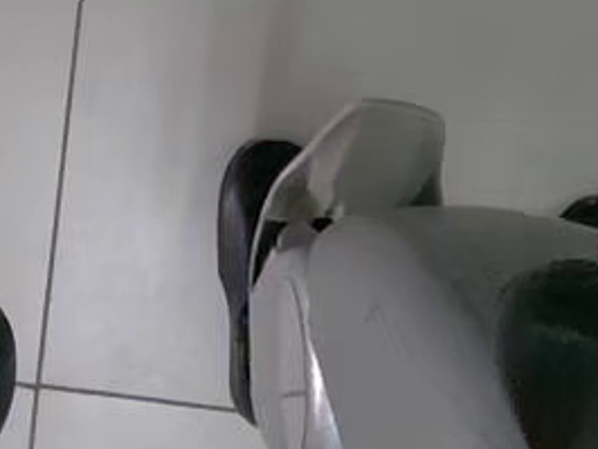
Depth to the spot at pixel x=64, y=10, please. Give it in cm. 57.9
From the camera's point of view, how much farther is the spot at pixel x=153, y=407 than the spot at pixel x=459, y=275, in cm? 46.4
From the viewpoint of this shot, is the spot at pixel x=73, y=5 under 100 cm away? Yes.
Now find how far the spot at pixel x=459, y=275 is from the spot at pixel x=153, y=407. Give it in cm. 49.8
